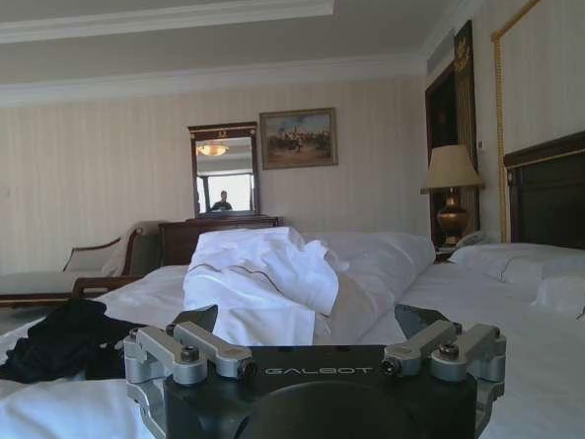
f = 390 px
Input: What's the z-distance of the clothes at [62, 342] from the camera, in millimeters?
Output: ~758 millimeters
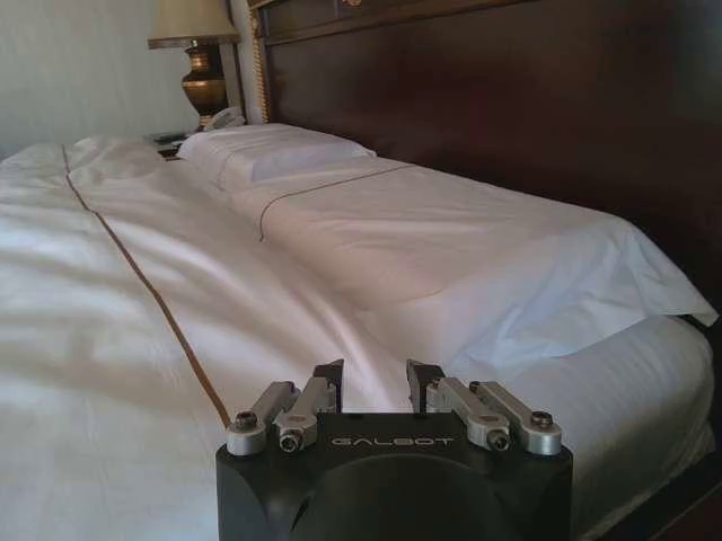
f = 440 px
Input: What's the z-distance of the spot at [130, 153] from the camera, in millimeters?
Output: ~1248 millimeters
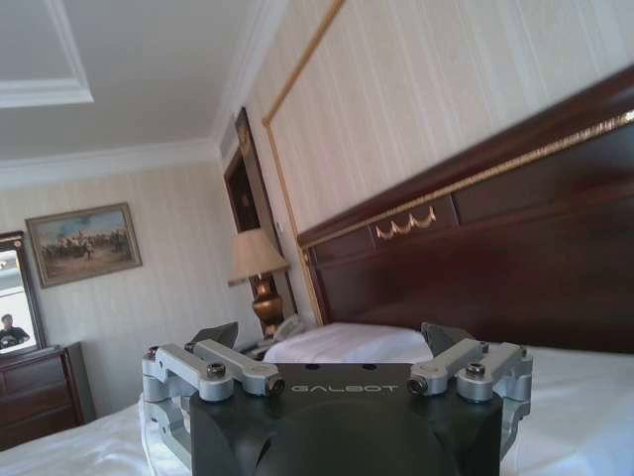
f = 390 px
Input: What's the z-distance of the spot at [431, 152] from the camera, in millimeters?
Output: ~1229 millimeters
